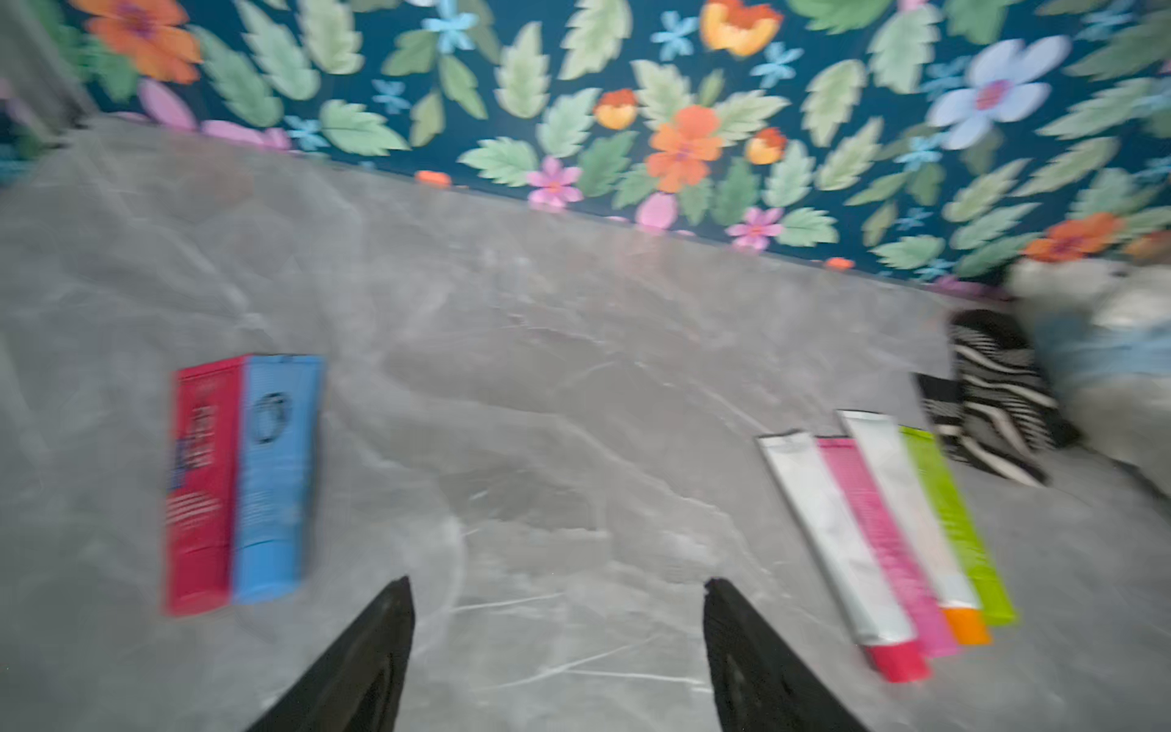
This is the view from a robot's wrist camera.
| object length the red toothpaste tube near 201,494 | 5.7 inches |
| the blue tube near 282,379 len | 5.7 inches |
